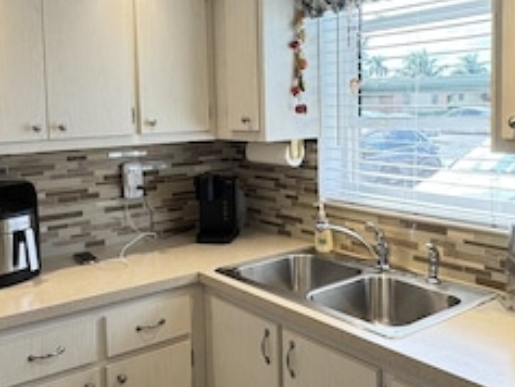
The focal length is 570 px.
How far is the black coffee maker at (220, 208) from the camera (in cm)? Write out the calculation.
Edge pixels: (219, 172), (219, 244)
Actual size ≈ 33.5 cm
Size in the image = 244 - 172 = 72 px
Distance from the camera = focal length × actual size / size in the image = 570 × 33.5 / 72 = 265.2 cm
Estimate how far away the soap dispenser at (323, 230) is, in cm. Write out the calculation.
Edge pixels: (322, 200), (322, 253)
Actual size ≈ 21.9 cm
Size in the image = 253 - 200 = 53 px
Distance from the camera = focal length × actual size / size in the image = 570 × 21.9 / 53 = 235.5 cm
